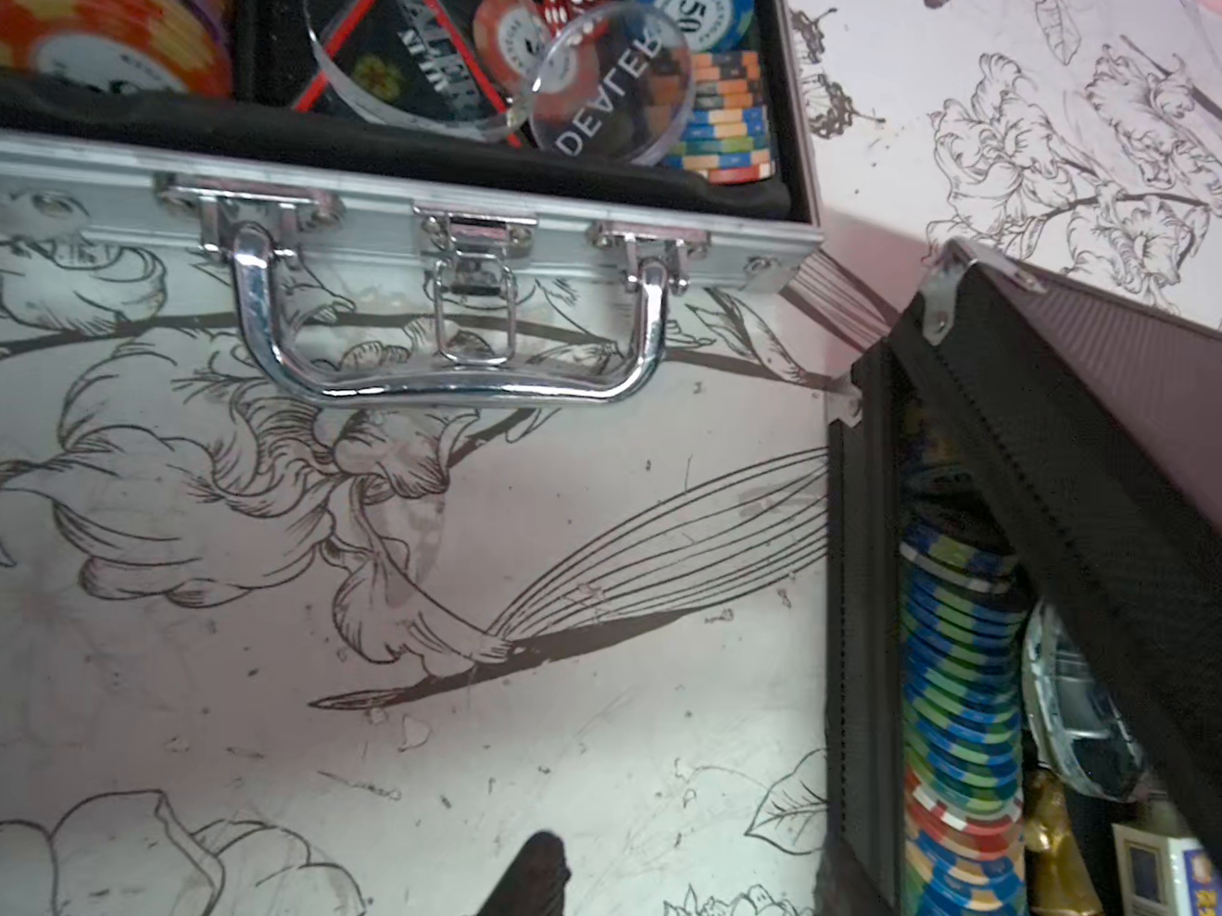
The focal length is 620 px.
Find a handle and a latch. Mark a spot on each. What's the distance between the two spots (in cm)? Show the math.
Handle: at (477, 386), depth ~ 16.8 cm
Latch: at (477, 244), depth ~ 15.6 cm
Gap across the image ~ 3.1 cm
Depth gap = 16.8 - 15.6 = 1.2 cm
Total distance = sqrt(gap across the image**2 + depth gap**2) = sqrt(3.1**2 + 1.2**2) = 3.3 cm
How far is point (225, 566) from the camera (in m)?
0.146
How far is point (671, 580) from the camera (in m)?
0.183
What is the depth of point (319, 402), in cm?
15.5
